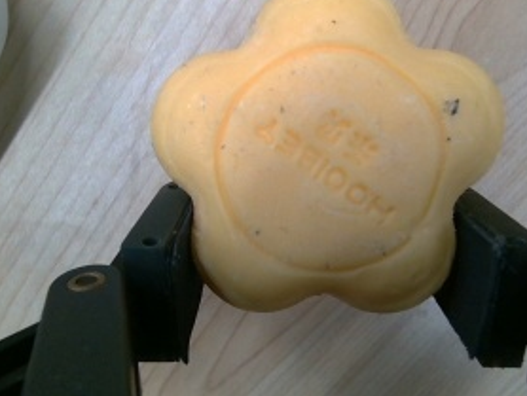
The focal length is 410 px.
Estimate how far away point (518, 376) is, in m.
0.13
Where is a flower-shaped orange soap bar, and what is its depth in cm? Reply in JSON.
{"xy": [328, 127], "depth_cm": 6.1}
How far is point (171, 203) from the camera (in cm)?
8.2
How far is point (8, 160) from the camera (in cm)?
11.8
